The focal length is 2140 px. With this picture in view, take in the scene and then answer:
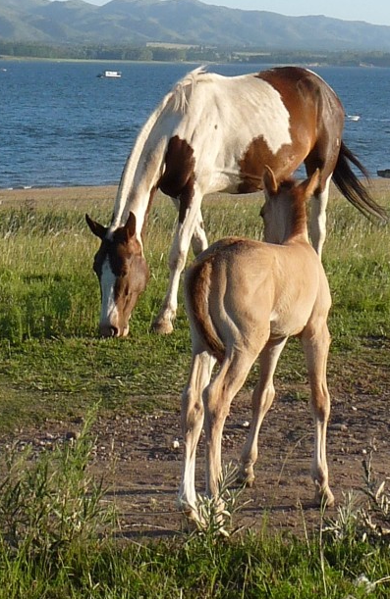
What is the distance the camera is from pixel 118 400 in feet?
46.5

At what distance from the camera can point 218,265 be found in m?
9.58

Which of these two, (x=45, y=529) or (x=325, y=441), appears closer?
(x=45, y=529)

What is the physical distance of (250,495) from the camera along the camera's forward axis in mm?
10639

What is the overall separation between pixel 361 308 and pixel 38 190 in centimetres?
4617

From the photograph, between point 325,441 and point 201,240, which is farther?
point 201,240

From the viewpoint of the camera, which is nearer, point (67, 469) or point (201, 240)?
point (67, 469)

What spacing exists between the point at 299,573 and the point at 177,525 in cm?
144

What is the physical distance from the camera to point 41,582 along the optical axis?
27.3 feet

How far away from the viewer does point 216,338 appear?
9.65 meters

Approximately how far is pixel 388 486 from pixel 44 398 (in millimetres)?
4042

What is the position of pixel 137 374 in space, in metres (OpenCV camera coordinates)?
(-0.41, 0.53, 15.24)

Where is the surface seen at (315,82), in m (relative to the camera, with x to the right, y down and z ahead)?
(1.19, -2.14, 21.10)

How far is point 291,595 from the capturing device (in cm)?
808

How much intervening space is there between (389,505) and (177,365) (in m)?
6.44

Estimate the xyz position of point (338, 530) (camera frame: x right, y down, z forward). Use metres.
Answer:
(0.61, 0.98, 9.06)

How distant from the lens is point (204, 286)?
31.1 ft

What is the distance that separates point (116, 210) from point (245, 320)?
24.0 ft

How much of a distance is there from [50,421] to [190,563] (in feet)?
15.8

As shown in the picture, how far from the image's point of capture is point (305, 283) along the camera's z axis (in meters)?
10.3

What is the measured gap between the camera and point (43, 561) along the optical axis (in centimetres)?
877

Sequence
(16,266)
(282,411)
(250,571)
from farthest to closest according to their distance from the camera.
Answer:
(16,266) → (282,411) → (250,571)

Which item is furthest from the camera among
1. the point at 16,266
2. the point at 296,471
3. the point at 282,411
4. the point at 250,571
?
the point at 16,266
